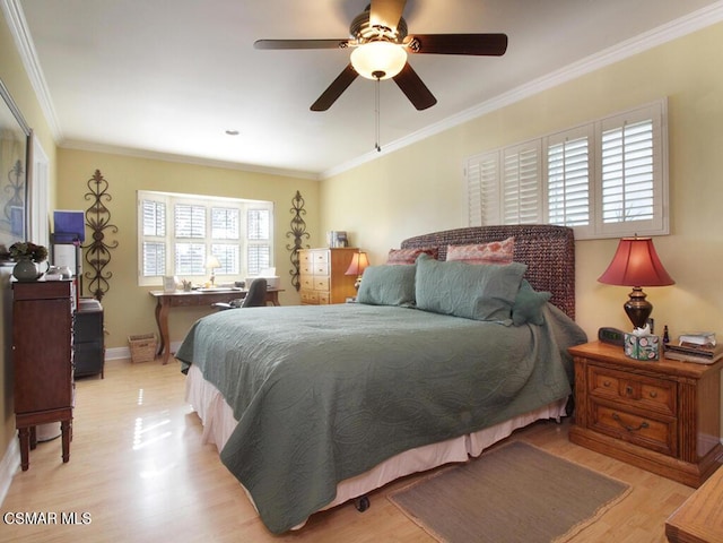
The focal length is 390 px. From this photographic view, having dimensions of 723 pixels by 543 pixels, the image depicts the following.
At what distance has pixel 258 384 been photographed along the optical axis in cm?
172

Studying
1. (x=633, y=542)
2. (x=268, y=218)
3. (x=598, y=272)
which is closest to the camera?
(x=633, y=542)

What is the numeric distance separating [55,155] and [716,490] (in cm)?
571

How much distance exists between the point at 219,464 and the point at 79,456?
852 millimetres

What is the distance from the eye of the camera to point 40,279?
2186mm

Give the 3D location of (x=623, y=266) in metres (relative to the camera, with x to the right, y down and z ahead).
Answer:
(1.52, -0.03, 2.24)

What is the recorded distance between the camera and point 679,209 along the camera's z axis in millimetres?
2338

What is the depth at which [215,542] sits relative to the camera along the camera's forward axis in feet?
4.99

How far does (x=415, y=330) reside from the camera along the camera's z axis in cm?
207

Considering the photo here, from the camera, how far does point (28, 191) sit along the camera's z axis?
2.53 meters

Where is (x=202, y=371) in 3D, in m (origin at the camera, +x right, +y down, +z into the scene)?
(-1.06, 0.67, 2.57)

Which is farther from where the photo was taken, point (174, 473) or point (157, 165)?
point (157, 165)

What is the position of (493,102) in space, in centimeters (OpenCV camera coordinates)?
(116, -149, 341)

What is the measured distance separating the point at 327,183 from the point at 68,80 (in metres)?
3.51

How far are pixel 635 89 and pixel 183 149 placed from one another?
4604 millimetres

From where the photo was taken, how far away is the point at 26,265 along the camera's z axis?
2090 mm

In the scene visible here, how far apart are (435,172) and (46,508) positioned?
150 inches

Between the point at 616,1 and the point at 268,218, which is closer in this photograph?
the point at 616,1

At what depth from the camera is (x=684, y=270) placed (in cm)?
232

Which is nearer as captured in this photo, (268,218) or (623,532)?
(623,532)

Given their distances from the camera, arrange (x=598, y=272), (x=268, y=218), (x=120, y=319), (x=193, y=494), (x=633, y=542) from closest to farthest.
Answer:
(x=633, y=542) < (x=193, y=494) < (x=598, y=272) < (x=120, y=319) < (x=268, y=218)

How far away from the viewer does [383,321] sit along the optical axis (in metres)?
2.39

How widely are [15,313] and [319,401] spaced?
67.9 inches
